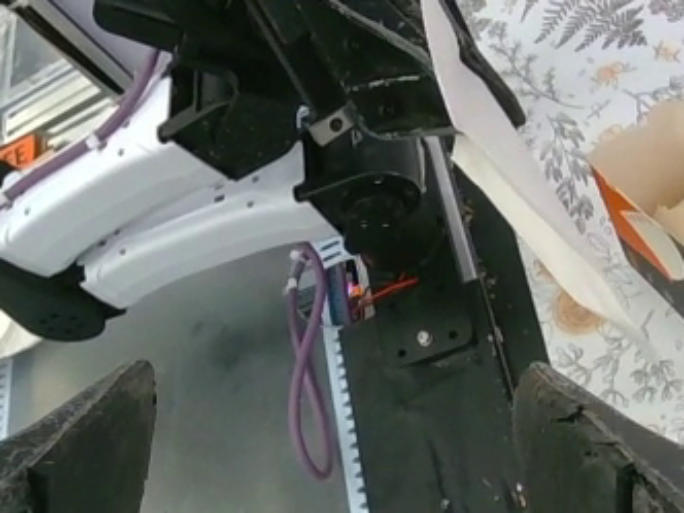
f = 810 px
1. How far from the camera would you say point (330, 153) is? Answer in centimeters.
~51.0cm.
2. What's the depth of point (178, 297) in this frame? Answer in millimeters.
~720mm.
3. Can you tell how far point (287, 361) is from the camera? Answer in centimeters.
~63.4cm.
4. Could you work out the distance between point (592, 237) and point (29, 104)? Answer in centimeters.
~71.4cm.
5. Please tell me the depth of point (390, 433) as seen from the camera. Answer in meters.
~0.564m.
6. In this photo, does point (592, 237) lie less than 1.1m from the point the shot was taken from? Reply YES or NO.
YES.
